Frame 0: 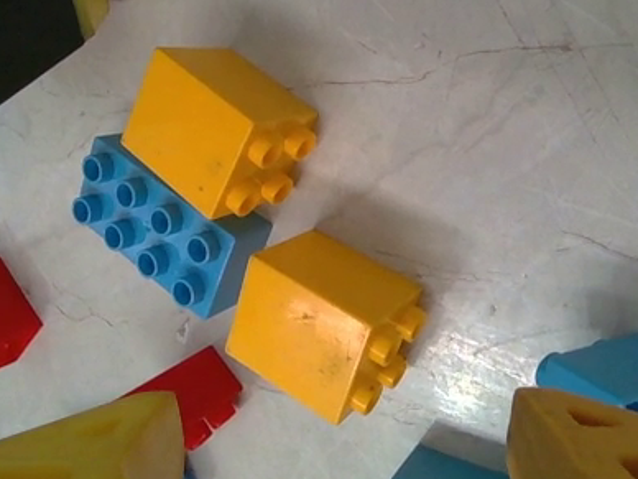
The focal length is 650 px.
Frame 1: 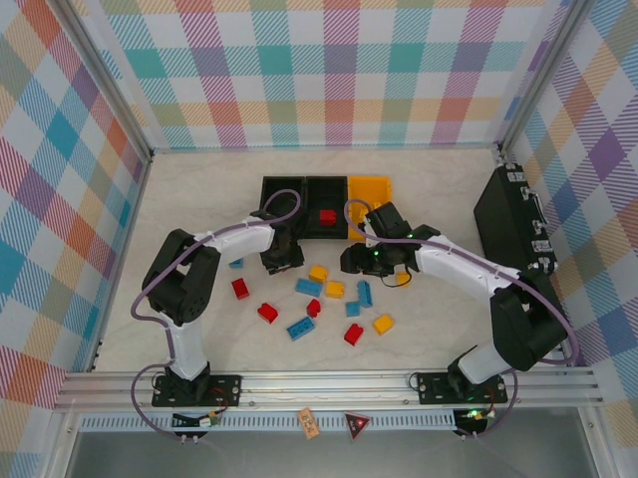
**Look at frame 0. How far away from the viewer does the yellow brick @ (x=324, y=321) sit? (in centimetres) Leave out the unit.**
16

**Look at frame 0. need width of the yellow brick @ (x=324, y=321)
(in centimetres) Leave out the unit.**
5

